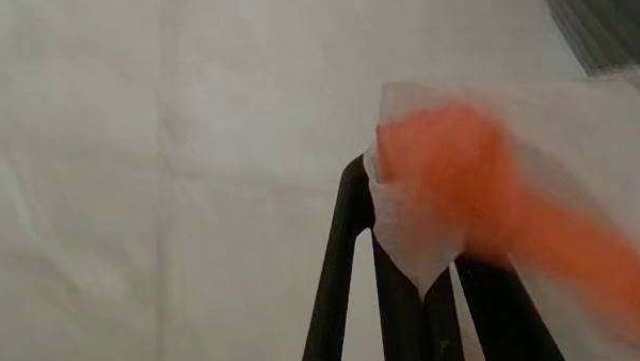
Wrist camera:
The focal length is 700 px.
### How far is the surface at (4, 136) from where the picture was taken?
Roughly 40.2 cm

### How far is the surface at (152, 120) from where the picture was taken?
Roughly 39.1 cm

### How far is the surface at (118, 61) from where the picture was taken?
Roughly 37.7 cm

